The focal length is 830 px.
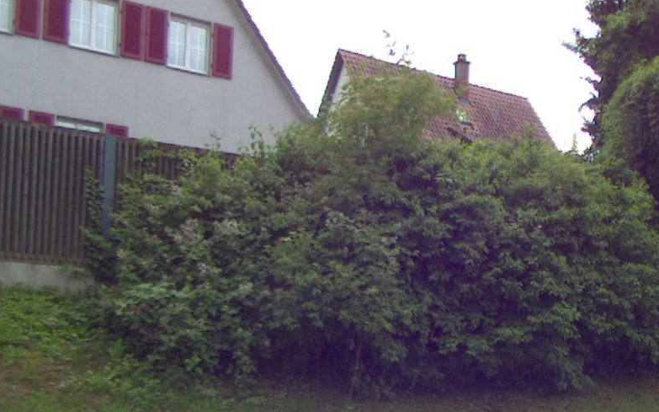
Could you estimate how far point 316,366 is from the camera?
12233 millimetres

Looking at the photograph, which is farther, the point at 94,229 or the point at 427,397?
the point at 94,229

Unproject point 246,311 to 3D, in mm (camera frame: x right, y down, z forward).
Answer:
(-1149, 1428, 11833)

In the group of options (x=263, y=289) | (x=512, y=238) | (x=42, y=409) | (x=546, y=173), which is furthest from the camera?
(x=546, y=173)

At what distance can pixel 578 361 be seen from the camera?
14.3 m

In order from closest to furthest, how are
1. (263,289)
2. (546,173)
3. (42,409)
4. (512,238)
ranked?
(42,409)
(263,289)
(512,238)
(546,173)

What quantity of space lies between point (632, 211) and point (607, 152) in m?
2.26

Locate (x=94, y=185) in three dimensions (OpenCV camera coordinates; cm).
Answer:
(-351, -25, 1339)

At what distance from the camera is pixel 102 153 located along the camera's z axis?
1346 centimetres

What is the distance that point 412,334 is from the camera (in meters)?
12.3

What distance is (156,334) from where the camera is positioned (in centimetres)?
1093

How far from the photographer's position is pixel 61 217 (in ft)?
43.0

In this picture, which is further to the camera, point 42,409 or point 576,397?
point 576,397

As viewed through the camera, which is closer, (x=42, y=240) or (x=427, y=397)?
(x=427, y=397)

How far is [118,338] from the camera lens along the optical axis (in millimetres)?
11709

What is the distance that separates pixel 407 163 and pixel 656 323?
548 centimetres

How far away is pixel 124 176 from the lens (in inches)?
532

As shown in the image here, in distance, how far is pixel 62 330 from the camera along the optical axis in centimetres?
1162

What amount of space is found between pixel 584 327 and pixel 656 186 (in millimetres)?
5409

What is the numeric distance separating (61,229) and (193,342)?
10.2 ft

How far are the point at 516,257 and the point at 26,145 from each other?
7365 millimetres

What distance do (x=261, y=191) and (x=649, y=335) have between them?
7.05 meters

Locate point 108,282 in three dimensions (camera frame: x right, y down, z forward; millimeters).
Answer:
(-2979, 1035, 11777)
